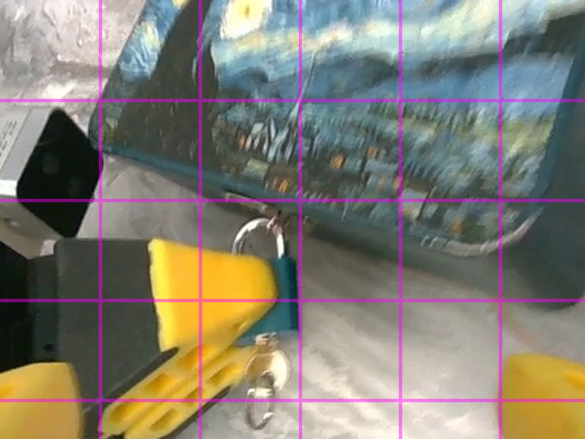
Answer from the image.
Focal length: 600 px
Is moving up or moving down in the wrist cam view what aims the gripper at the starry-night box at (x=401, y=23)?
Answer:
In the camera picture, the vertical way to aim at the starry-night box at (x=401, y=23) is up.
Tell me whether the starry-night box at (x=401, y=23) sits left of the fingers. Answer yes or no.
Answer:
no
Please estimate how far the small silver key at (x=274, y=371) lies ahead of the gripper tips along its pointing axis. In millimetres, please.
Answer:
The forward offset of the small silver key at (x=274, y=371) from the gripper's fingertips along the gripper's pointing direction is 104 millimeters.
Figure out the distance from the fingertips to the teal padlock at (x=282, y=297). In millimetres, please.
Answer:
The teal padlock at (x=282, y=297) sits 93 millimeters from the gripper's fingertips.
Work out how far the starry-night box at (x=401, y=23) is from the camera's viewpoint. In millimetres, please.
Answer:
The camera depth at the starry-night box at (x=401, y=23) is 166 millimeters.
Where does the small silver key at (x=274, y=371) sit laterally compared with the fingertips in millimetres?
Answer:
The lateral offset of the small silver key at (x=274, y=371) from the gripper fingertips is 3 millimeters to the left.
